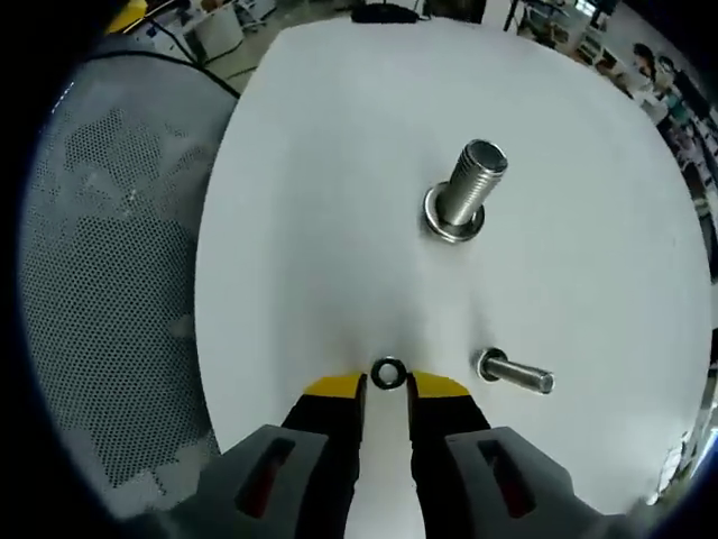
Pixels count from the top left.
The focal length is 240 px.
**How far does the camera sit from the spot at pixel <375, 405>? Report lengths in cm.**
12.0 centimeters

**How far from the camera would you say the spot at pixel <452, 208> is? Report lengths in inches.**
4.4 inches

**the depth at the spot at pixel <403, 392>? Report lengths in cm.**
12.1 centimeters

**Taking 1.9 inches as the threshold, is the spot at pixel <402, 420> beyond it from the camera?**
Yep

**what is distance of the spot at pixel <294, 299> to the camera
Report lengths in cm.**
13.4 centimeters

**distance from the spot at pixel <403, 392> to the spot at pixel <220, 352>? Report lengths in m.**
0.121 meters

